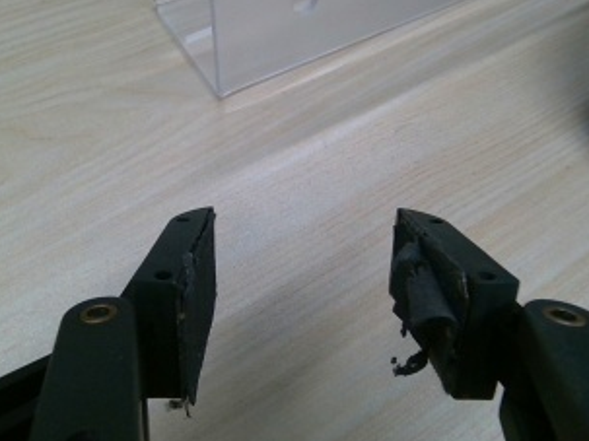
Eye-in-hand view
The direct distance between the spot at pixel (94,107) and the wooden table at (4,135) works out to 0.034m.
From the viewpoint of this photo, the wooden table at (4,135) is 0.152m away.
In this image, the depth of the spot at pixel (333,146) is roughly 0.162m.
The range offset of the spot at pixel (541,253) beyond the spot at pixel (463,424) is 0.028m.
